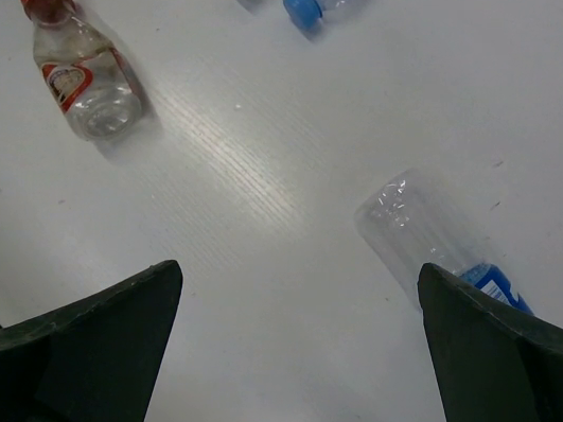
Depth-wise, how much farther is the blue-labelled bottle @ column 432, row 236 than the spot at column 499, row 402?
26.5cm

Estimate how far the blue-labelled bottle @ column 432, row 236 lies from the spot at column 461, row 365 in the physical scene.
25.8cm

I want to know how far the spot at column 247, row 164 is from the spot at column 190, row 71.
10.4cm

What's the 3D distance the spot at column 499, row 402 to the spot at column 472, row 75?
34.8cm

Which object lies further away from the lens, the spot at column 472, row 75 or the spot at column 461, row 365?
The spot at column 472, row 75

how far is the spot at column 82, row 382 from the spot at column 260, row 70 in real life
33.5cm

